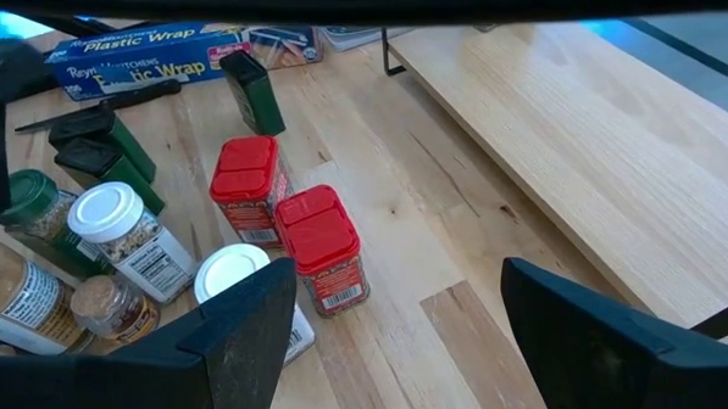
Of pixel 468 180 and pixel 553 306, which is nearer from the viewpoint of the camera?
pixel 553 306

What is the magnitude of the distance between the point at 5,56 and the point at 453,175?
331 millimetres

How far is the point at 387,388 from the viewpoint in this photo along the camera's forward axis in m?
0.276

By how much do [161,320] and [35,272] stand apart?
94 millimetres

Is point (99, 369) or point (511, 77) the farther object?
point (511, 77)

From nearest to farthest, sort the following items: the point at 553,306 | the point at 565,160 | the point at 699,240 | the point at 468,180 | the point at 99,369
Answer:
1. the point at 99,369
2. the point at 553,306
3. the point at 699,240
4. the point at 565,160
5. the point at 468,180

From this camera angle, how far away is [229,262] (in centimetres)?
22.7

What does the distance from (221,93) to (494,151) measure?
0.354 meters

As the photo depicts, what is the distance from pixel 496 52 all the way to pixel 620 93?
0.128 m

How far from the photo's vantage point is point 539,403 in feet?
0.856

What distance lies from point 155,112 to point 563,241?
488 millimetres

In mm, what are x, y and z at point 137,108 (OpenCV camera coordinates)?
(-294, -124, 510)

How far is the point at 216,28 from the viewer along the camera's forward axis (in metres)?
0.493

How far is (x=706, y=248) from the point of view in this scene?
0.885 feet

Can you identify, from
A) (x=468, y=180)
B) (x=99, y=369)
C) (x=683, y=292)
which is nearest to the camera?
(x=99, y=369)

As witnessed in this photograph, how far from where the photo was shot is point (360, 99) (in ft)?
1.555

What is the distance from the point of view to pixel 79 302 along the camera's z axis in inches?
10.84

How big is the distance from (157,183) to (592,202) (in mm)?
416

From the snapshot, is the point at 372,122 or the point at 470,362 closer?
the point at 470,362

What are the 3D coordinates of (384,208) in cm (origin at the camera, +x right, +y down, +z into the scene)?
(2.0, 0.4, 37.3)

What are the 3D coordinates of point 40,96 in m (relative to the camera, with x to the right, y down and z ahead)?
(-0.452, -0.151, 0.549)

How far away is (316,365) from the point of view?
29.0 centimetres

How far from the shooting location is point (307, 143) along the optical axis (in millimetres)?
438
